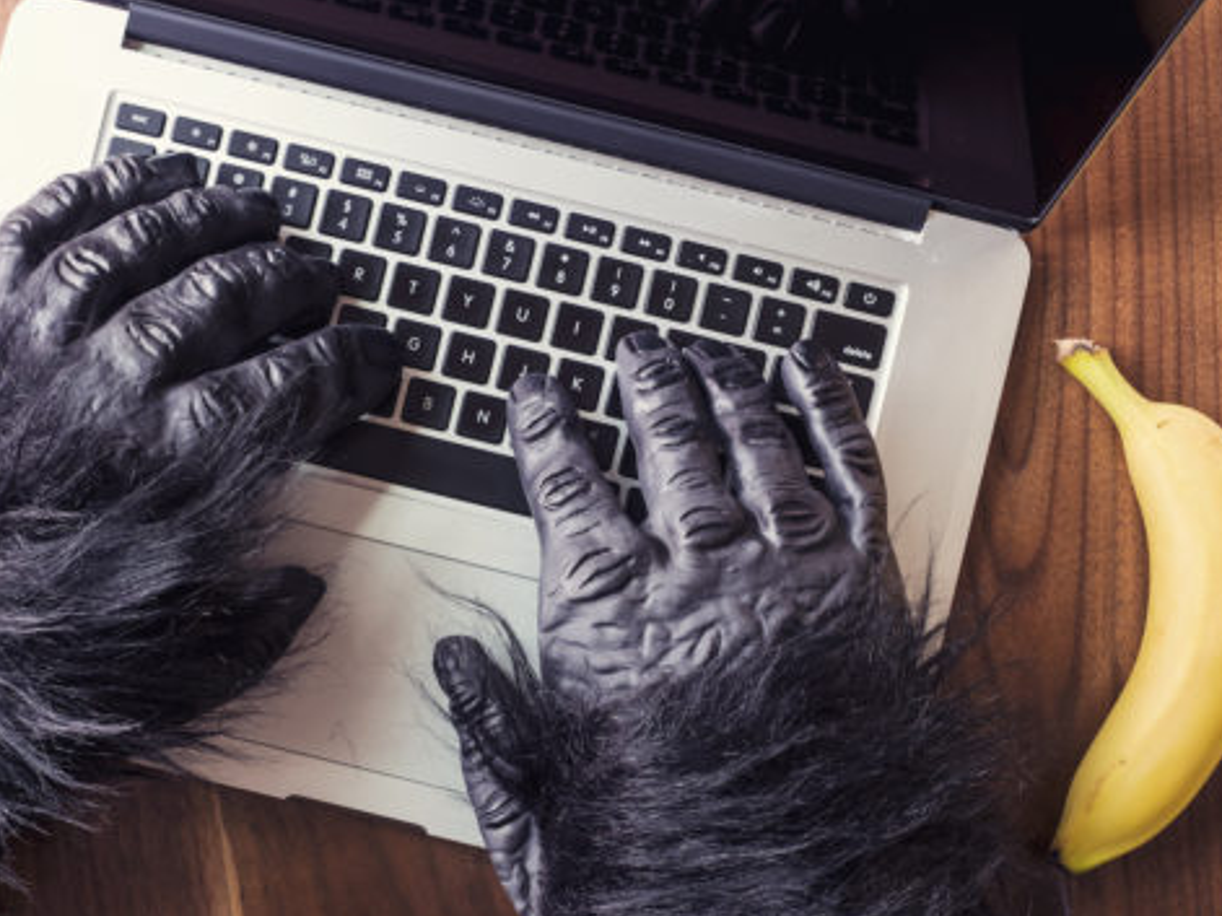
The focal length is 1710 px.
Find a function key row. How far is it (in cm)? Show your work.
Location: (476, 206)
Edge pixels: (118, 128), (888, 315)
Size in the image = √((888 - 118)² + (315 - 128)²) = 792 px
Physical size ≈ 26.8 cm
Depth = focal length · physical size / size in the image = 1710 · 26.8 / 792 = 57.9 cm
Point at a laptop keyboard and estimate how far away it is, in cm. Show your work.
Location: (512, 299)
Edge pixels: (99, 151), (870, 385)
Size in the image = √((870 - 99)² + (385 - 151)²) = 806 px
Physical size ≈ 27.1 cm
Depth = focal length · physical size / size in the image = 1710 · 27.1 / 806 = 57.5 cm
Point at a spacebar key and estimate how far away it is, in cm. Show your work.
Location: (426, 465)
Edge pixels: (325, 445), (525, 496)
Size in the image = √((525 - 325)² + (496 - 445)²) = 206 px
Physical size ≈ 6.8 cm
Depth = focal length · physical size / size in the image = 1710 · 6.8 / 206 = 56.4 cm
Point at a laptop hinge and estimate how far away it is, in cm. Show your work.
Location: (527, 115)
Edge pixels: (131, 14), (924, 216)
Size in the image = √((924 - 131)² + (216 - 14)²) = 818 px
Physical size ≈ 27.8 cm
Depth = focal length · physical size / size in the image = 1710 · 27.8 / 818 = 58.1 cm
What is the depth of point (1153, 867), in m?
0.576
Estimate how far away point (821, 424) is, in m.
0.550
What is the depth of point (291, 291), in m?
0.557
